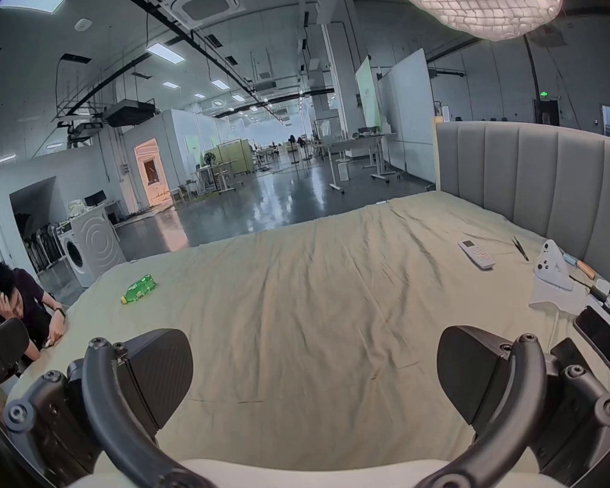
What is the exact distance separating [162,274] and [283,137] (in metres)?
6.719

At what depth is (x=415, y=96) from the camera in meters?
2.181

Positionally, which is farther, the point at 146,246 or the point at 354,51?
the point at 354,51

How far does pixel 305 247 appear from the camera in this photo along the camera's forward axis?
2.554 ft

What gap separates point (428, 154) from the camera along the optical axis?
7.766ft

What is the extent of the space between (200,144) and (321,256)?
24.756 feet

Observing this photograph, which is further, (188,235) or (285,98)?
(285,98)

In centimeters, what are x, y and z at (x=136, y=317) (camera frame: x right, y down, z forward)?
(-55.4, 25.3, 56.5)

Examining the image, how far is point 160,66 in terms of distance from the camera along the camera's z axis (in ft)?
13.569

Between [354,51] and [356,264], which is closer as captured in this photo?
[356,264]

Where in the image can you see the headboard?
[547, 177]

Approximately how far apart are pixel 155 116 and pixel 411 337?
318.90 inches

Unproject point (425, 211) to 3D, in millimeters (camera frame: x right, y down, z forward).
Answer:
(496, -128, 812)

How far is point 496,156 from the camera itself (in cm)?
53.3

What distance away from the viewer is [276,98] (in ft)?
20.279

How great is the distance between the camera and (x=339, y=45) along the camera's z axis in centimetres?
412.1

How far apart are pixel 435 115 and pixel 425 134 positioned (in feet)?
1.173

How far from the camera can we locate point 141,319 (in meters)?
0.550
